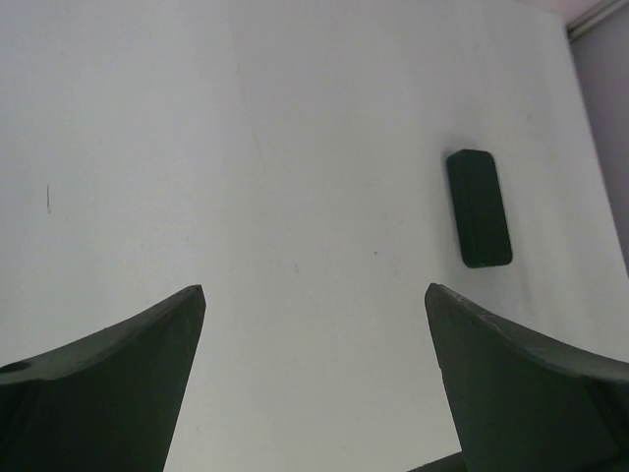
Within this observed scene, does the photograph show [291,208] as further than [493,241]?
No

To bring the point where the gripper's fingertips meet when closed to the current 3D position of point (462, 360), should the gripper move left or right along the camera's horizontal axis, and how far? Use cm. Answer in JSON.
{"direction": "right", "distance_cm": 4.5}

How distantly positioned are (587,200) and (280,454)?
64.2cm

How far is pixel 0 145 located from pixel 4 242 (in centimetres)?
8.4

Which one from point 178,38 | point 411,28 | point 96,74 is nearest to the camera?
point 96,74

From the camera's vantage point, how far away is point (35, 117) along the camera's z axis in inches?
13.27

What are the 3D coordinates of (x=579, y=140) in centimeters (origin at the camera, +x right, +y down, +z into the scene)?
(47.1, -17.8, 68.4)

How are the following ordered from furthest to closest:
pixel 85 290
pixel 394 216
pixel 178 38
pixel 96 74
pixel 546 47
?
1. pixel 546 47
2. pixel 394 216
3. pixel 178 38
4. pixel 96 74
5. pixel 85 290

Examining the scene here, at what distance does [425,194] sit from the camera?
0.51m

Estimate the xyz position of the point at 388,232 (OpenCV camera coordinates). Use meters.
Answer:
(0.086, -0.008, 0.470)

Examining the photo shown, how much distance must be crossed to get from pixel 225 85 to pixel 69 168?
17.9cm

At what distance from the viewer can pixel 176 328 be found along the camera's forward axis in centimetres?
11.9

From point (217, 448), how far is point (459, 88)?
0.57 metres

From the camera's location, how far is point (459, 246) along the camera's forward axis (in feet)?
1.68

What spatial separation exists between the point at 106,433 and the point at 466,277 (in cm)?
49.1

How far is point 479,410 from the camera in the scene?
4.01 inches

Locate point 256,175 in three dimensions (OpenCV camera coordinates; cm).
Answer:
(-6.7, -6.8, 41.3)

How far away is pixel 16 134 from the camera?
0.33 meters

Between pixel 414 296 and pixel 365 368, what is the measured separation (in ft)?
0.35

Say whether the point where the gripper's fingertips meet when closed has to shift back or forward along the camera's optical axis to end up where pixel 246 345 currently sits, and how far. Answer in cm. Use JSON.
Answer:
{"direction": "forward", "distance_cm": 22.6}

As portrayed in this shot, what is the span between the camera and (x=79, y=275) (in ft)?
1.08

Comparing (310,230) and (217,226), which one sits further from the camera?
(310,230)

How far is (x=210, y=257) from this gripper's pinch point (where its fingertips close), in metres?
0.25

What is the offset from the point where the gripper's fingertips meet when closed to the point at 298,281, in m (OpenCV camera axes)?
(-0.019, 0.028, 0.260)

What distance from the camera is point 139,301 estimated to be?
13.54 inches

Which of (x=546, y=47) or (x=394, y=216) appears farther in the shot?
(x=546, y=47)

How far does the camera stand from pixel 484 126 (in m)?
0.58
